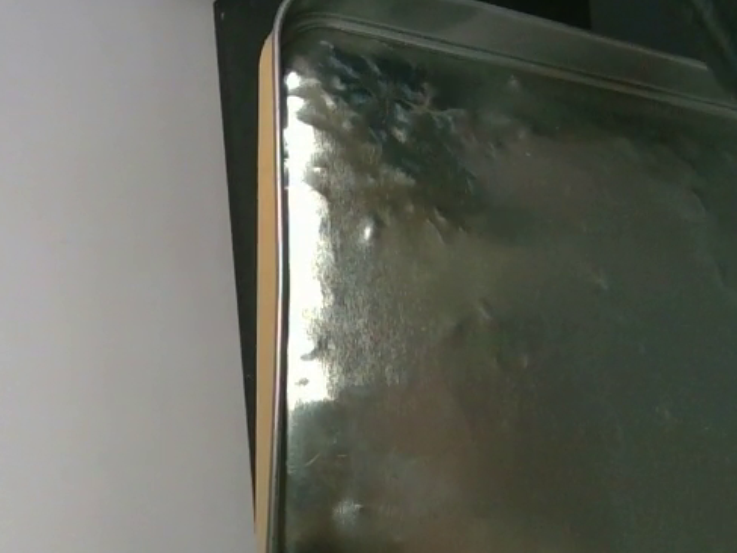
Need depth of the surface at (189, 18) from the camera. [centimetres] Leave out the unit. 79.6
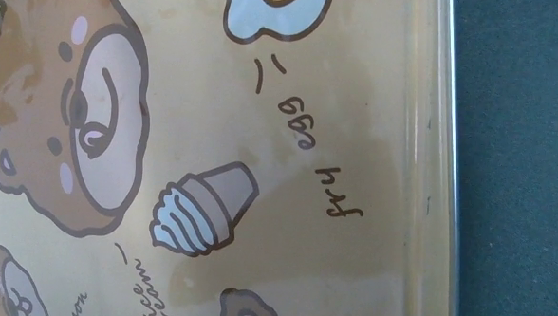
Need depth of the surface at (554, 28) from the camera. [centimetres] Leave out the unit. 11.8
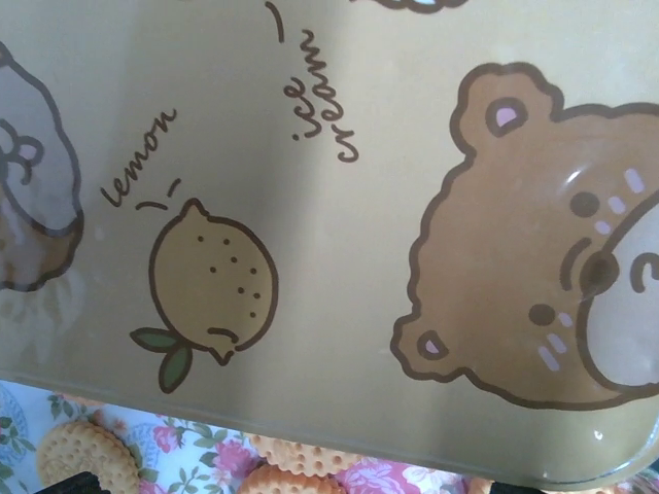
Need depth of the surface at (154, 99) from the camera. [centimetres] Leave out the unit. 8.6
